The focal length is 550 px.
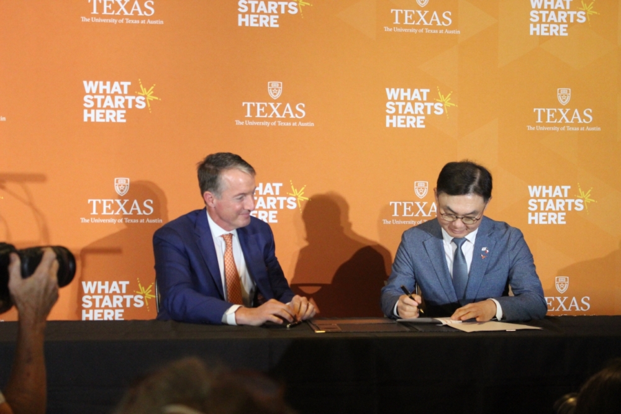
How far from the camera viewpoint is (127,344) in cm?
167

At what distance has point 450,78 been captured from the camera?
3.69m

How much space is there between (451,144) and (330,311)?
1373 millimetres

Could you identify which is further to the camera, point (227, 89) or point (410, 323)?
point (227, 89)

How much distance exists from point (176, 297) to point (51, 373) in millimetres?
582

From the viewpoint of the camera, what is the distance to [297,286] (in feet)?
11.9

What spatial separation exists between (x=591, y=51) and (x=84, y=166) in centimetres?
345

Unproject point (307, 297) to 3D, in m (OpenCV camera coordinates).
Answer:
(-0.02, 0.59, 3.62)

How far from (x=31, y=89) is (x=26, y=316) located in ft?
8.55

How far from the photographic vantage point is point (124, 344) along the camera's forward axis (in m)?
1.67

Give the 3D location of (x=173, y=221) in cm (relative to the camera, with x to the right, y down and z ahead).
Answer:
(-63, 7, 254)

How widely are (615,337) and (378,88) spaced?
2.26 m

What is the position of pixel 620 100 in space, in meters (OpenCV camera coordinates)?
(2.14, -0.73, 3.81)

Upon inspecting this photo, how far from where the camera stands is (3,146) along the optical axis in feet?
10.9

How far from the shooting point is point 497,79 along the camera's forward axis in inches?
147

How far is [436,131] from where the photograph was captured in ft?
12.1

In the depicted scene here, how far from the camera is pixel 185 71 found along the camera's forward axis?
3477 millimetres

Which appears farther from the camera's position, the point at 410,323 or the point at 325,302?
the point at 325,302

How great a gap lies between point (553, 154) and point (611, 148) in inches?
16.7

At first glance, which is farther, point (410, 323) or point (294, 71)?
point (294, 71)

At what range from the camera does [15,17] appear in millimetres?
3322
